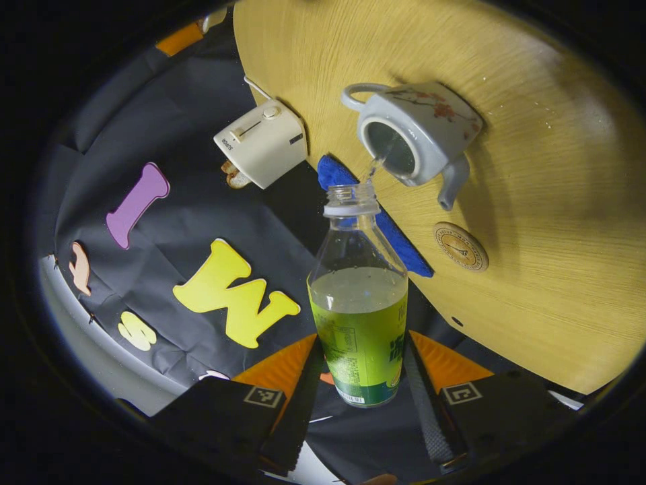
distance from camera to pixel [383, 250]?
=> In this image, the depth of pixel [383, 250] is roughly 0.106 m.
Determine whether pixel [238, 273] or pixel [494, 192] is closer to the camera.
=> Checking pixel [238, 273] against pixel [494, 192], the one with less depth is pixel [494, 192].
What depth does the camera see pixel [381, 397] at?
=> The distance from the camera to pixel [381, 397] is 0.113 m.
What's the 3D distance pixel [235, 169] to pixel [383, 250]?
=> Going straight from pixel [235, 169] to pixel [383, 250] covers 0.409 m.
